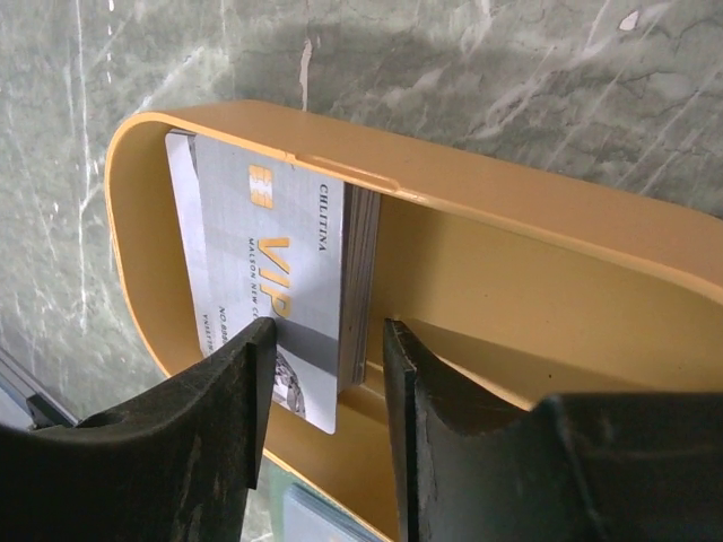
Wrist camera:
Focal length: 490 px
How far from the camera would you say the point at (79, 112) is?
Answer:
around 23.1 cm
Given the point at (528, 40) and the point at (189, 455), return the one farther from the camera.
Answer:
the point at (528, 40)
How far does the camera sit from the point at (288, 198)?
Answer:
around 12.5 cm
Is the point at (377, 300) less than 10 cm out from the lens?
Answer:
no
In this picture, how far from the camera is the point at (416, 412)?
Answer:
around 8.6 cm
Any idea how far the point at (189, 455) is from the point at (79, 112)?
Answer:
around 22.2 cm
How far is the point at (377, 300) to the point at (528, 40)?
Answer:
around 8.4 cm
